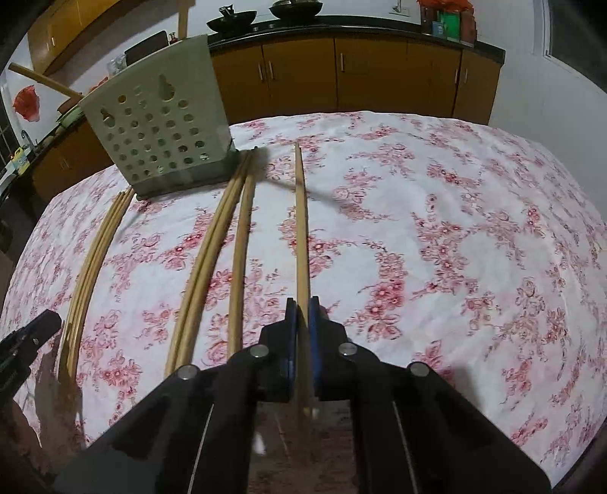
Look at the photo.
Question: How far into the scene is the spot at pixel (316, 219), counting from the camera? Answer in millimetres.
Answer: around 174 mm

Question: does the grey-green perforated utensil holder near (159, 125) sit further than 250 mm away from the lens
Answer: no

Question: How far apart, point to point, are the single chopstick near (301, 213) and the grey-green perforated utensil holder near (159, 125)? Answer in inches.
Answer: around 5.9 in

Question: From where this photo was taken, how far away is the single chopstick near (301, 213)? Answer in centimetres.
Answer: around 17.7 cm

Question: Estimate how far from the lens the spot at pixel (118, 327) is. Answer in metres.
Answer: around 0.131 m

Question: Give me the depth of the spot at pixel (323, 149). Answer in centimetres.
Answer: around 23.4 cm

